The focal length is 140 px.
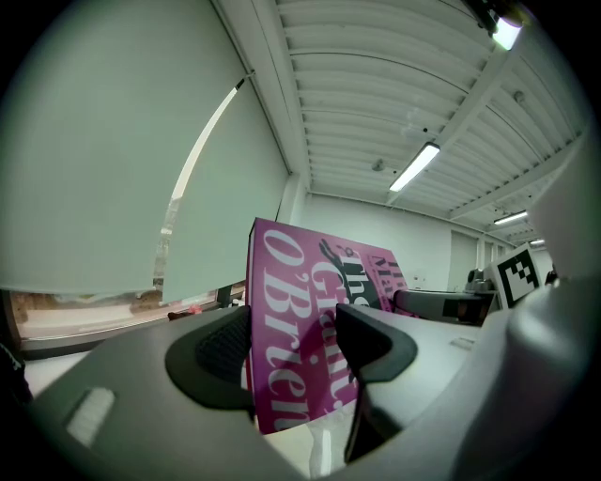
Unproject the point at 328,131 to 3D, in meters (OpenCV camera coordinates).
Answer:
(0.472, -1.534, 1.747)

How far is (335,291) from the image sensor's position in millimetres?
112

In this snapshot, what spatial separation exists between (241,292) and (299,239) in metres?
1.92

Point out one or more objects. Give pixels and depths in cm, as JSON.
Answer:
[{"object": "book", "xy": [309, 329], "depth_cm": 9.3}]

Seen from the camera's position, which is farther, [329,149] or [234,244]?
[329,149]

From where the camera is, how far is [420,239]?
9.360 feet

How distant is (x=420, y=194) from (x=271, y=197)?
3.18 meters

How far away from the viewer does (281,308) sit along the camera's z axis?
9.3 cm

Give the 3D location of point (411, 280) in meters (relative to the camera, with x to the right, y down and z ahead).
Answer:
(2.740, 1.016, 2.714)

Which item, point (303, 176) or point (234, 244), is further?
point (303, 176)

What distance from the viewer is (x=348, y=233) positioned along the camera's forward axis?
3.20 meters

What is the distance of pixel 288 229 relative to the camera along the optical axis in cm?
11.9

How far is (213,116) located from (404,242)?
157.33 inches

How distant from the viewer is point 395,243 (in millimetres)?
2965

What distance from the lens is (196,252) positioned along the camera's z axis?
858 mm

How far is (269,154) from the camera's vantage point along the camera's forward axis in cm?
160.5

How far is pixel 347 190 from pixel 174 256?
3.46 metres
